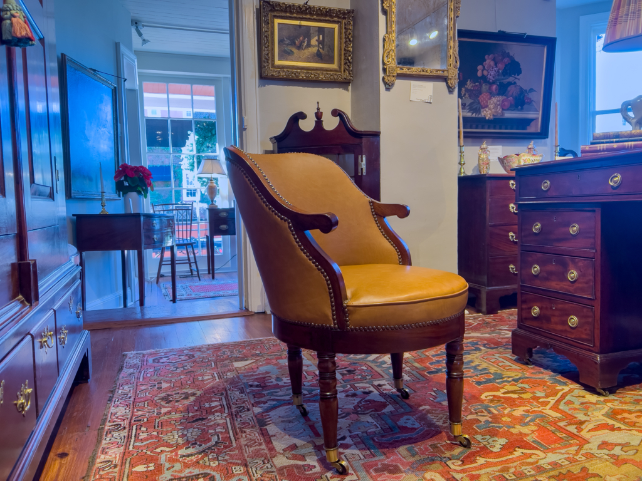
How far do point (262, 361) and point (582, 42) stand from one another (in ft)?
15.5

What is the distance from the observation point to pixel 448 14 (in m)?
3.42

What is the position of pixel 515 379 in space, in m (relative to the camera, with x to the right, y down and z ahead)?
(0.90, 0.65, 2.14)

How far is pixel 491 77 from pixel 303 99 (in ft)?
5.54

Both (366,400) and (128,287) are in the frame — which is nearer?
(366,400)

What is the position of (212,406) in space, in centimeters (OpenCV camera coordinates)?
(-45, 69, 190)

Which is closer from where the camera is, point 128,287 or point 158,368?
point 158,368

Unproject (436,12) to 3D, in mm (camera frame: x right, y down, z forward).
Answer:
(854, -1693, 3416)

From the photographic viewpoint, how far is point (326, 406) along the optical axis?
142cm

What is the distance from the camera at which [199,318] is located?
3.50m

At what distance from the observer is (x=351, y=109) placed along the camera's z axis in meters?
3.76

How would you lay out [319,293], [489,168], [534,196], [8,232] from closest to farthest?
[8,232]
[319,293]
[534,196]
[489,168]

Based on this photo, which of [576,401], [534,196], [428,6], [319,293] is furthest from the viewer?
[428,6]

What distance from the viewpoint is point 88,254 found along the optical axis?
3998 millimetres

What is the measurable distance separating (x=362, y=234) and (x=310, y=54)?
2.12 metres

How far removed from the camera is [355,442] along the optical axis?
1583 mm

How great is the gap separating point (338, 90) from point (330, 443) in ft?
9.56

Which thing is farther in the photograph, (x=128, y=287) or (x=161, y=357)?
(x=128, y=287)

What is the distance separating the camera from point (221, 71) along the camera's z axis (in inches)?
264

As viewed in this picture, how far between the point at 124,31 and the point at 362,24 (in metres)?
2.94

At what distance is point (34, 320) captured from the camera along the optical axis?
1319 millimetres

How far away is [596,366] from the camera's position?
1970mm

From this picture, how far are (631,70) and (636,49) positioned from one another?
3.42 meters
